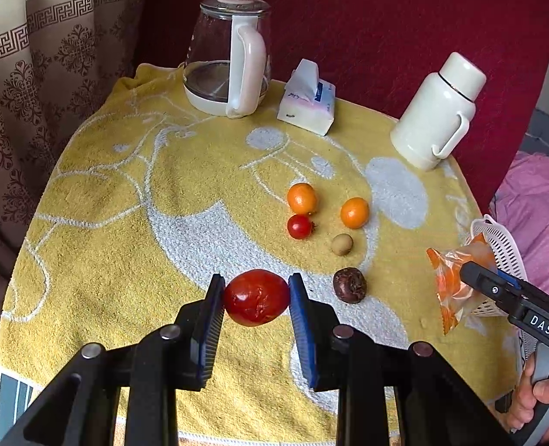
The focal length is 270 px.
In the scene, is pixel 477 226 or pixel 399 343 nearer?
pixel 399 343

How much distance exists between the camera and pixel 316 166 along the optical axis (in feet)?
1.256

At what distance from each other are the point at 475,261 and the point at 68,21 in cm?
82.1

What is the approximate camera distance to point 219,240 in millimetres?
292

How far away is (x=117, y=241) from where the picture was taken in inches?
9.92

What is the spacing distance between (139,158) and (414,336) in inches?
16.75

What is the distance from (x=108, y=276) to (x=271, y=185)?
0.756ft

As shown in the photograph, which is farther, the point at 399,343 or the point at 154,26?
the point at 154,26

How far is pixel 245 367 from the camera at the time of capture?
222 mm

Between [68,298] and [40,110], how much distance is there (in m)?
0.425

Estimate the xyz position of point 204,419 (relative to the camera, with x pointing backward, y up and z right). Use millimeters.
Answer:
(-183, -176, -58)

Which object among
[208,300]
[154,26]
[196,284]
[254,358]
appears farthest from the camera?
[154,26]

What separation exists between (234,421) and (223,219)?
22.0 centimetres

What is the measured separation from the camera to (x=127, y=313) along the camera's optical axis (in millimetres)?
220

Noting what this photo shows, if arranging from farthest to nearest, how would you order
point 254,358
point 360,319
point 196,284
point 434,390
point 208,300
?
point 360,319 → point 196,284 → point 254,358 → point 208,300 → point 434,390

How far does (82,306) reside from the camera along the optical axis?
7.87 inches

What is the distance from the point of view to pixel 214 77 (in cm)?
39.3

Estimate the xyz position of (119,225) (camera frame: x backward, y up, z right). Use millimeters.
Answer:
(-262, -4, -173)

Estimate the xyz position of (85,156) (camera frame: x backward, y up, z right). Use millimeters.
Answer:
(-288, 90, -255)

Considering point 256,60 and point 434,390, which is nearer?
point 434,390

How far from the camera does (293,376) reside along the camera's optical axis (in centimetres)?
22.9

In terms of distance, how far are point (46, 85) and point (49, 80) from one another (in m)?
0.015

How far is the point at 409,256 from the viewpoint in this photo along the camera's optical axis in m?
0.347
